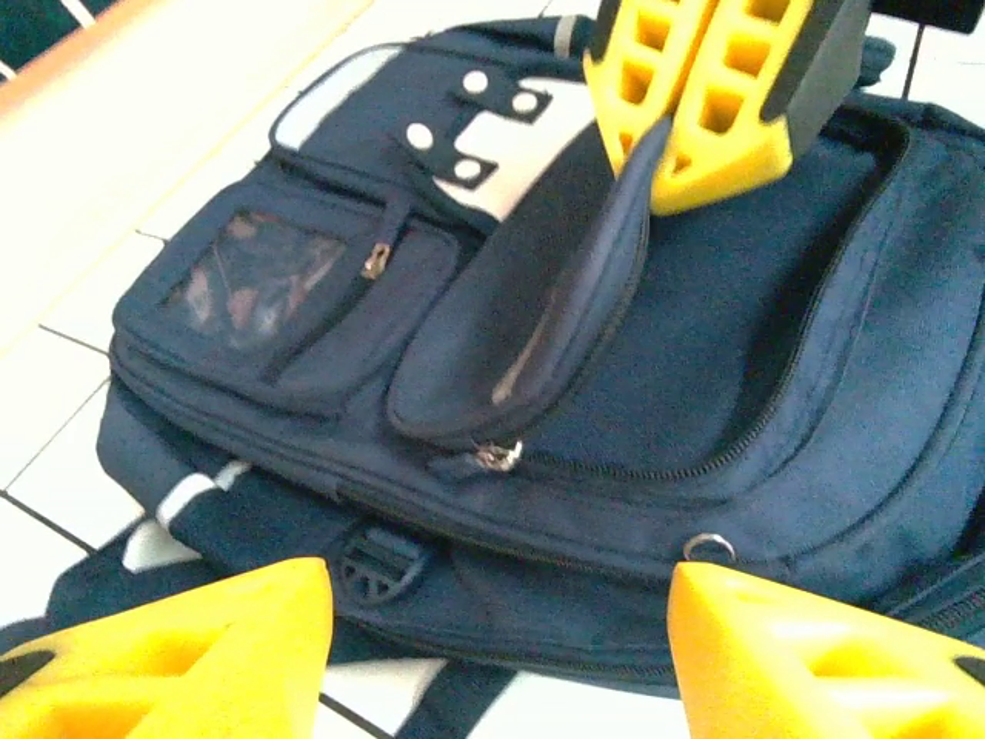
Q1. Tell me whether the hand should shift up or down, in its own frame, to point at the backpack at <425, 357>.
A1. Down

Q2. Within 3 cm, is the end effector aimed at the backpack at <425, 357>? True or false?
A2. False

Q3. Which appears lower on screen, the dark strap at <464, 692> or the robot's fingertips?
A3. The dark strap at <464, 692>

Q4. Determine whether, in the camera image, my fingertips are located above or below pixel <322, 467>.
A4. Below

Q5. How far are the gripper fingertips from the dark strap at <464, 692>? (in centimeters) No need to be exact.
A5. 17 cm

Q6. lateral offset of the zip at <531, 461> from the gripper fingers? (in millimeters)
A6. 12 mm to the right

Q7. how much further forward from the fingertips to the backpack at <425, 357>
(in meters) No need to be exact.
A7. 0.16 m

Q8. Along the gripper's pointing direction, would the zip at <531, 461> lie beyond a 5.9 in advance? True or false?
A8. False

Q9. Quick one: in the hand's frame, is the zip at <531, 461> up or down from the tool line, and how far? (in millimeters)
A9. 46 mm down

